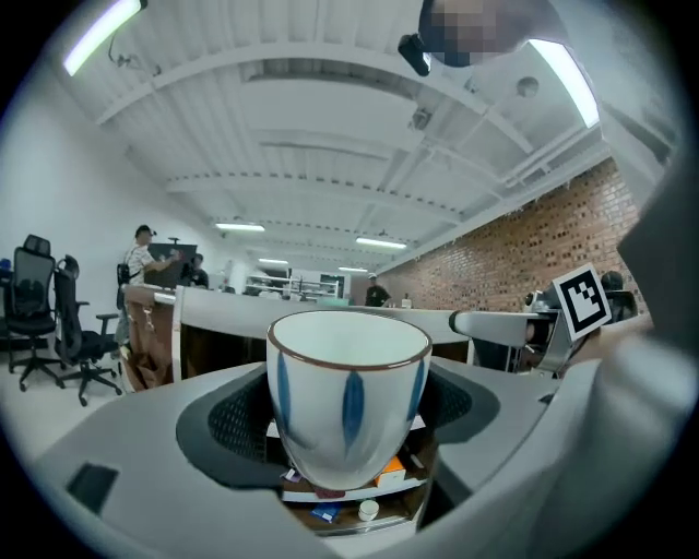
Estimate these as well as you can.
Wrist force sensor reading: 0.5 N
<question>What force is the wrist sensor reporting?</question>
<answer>The wrist sensor is reporting a force of 0.5 N.</answer>
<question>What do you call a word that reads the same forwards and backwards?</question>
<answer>A palindrome</answer>
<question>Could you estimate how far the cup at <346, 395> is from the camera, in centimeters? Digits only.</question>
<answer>6</answer>
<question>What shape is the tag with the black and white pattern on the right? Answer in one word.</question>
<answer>Square</answer>
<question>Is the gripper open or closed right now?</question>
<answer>The gripper is open, with its jaws apart around the cup.</answer>
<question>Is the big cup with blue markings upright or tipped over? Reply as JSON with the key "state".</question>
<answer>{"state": "upright"}</answer>
